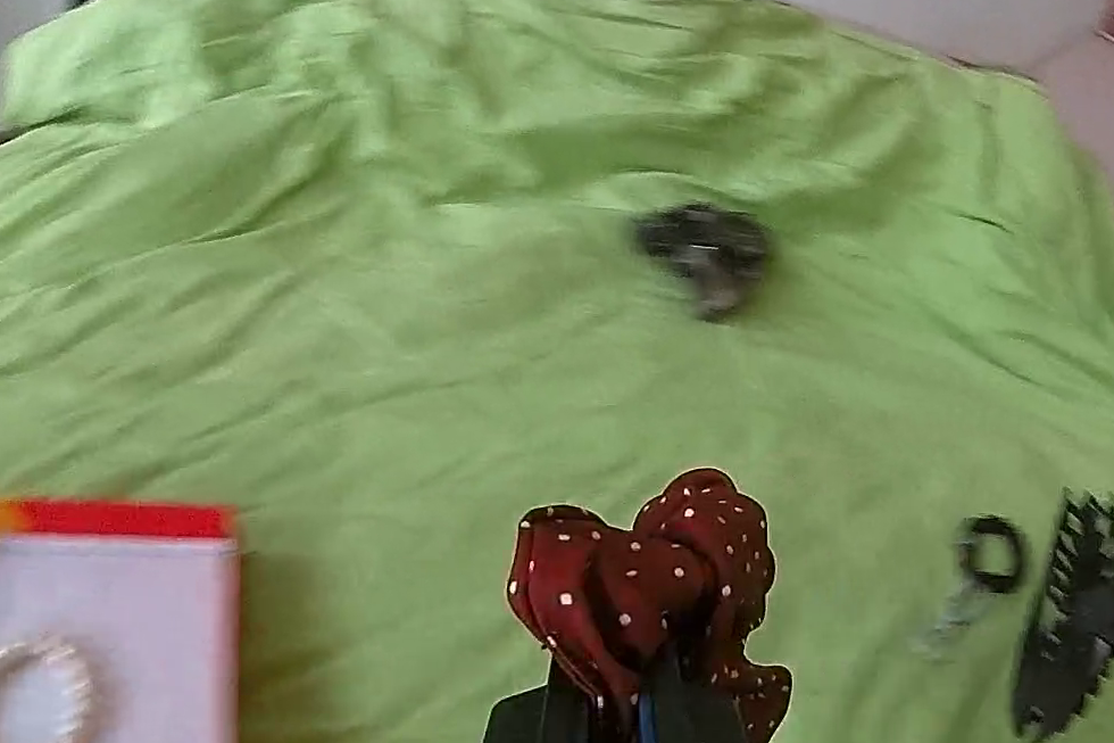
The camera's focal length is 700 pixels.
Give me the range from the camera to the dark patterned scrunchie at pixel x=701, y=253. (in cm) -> 45 centimetres or so.
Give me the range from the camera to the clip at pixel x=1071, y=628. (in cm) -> 24 centimetres or so.
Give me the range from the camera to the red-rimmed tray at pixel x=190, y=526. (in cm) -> 25 centimetres or so.
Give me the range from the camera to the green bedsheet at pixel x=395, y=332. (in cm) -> 39 centimetres or so.
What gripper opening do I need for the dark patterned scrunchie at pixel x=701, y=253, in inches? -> 3 inches, roughly.
